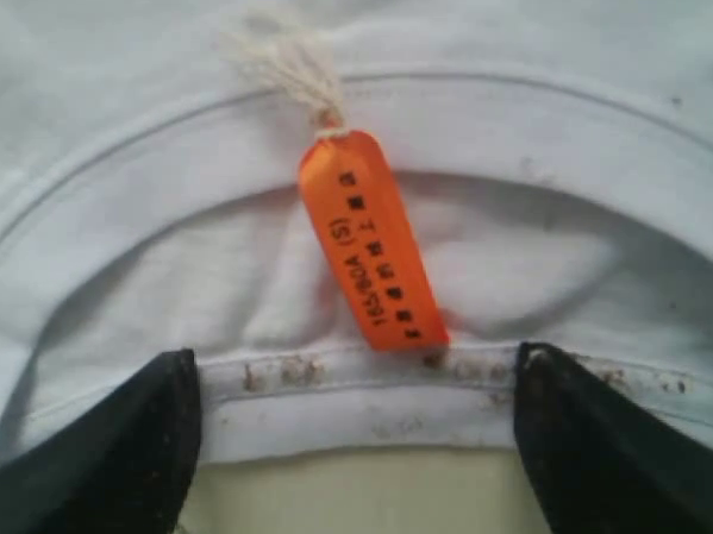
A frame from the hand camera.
Query: Less than 3 inches from the camera: is that where the collar at (366, 399) is? (yes/no)
Result: no
Query: In this image, is the tag at (370, 243) over 6.1 inches away from the camera? (yes/no)
Result: no
Query: How far into the scene is point (202, 383), counting from the camera? I need it in inches.
Result: I'd estimate 5 inches.
Query: Please report the distance between the lens and point (679, 403). I need it in inches.
Result: It's roughly 5 inches from the lens.
Query: Guess how far point (443, 201) is from the lens. I need it in inches.
Result: It's 5 inches away.
Query: Camera distance of point (335, 399)? I need it in inches.
Result: 5 inches from the camera.
Query: Depth of point (89, 519) from the viewer? I need it in inches.
Result: I'd estimate 3 inches.
